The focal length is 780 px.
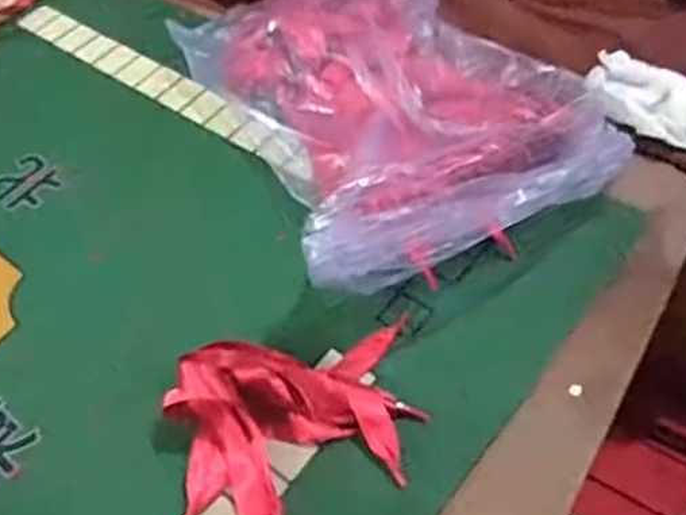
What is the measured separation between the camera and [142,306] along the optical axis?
0.610 meters

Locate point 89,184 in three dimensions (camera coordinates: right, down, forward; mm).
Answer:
(-218, -63, 657)

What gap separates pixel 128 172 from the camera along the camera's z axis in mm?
663

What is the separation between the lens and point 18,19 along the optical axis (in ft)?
2.614

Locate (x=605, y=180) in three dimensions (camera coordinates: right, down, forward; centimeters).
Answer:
(20.0, -5.9, 61.0)

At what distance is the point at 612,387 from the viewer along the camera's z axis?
528 mm

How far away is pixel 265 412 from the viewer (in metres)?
0.512

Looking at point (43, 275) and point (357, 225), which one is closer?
point (357, 225)

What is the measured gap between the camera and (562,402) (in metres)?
0.517

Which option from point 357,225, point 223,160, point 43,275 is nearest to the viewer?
point 357,225

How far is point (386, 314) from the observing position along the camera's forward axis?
1.869 ft

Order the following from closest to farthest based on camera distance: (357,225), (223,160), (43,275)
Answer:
(357,225) → (43,275) → (223,160)

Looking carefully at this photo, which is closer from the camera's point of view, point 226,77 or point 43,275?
point 43,275

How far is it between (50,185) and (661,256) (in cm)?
49.2

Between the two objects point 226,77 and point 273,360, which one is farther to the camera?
point 226,77

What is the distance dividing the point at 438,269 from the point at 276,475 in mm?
185

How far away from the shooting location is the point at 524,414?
522 millimetres

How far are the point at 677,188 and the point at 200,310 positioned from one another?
0.381 metres

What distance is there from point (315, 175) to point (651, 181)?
26.1 centimetres

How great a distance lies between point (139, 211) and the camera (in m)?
0.641

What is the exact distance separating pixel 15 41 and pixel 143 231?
294 mm

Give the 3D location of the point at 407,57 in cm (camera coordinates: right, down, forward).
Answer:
(5.2, -16.6, 64.7)

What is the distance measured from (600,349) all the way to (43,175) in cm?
47.2
